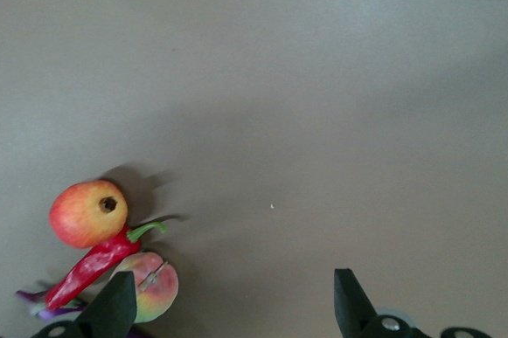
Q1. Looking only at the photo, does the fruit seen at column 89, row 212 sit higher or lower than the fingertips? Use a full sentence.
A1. The fruit seen at column 89, row 212 is higher in the photo.

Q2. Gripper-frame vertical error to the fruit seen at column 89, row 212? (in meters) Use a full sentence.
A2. The up/down offset of the fruit seen at column 89, row 212 from the tool axis, in the end effector's frame, is 0.024 m down.

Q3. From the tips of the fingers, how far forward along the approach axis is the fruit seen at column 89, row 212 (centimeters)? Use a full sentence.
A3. Measured along the approach axis, the fingertips are short of the fruit seen at column 89, row 212 by 18.6 cm.

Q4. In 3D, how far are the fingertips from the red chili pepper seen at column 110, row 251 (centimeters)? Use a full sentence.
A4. The distance separating the red chili pepper seen at column 110, row 251 from the fingertips is 29.9 cm.

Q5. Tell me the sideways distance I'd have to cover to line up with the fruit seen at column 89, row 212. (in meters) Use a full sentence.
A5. In the left-right direction, the fruit seen at column 89, row 212 is displaced from the claw by 0.162 m left.

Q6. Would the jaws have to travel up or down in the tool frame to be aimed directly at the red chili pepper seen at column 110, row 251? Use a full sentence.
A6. In the gripper frame, the vertical direction toward the red chili pepper seen at column 110, row 251 is down.

